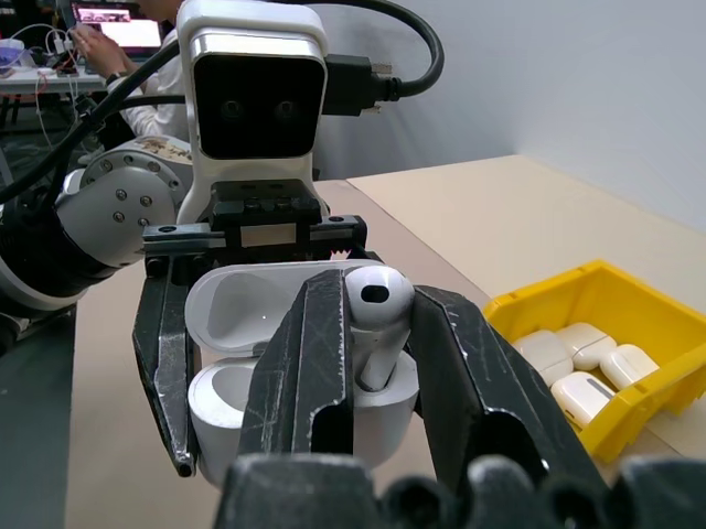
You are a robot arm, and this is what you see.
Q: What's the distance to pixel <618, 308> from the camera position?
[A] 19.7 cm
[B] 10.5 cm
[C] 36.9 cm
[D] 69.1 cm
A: C
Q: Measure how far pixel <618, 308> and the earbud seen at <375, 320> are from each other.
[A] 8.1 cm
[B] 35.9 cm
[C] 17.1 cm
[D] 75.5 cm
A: B
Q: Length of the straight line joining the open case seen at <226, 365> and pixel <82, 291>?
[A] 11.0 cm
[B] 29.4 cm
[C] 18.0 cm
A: C
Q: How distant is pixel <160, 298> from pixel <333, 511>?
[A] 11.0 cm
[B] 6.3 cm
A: A
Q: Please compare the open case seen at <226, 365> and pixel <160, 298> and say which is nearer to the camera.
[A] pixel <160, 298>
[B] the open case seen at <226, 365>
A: B
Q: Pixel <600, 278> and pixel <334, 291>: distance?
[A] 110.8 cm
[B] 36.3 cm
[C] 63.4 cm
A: B
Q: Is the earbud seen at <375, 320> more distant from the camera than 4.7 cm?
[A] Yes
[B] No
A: A
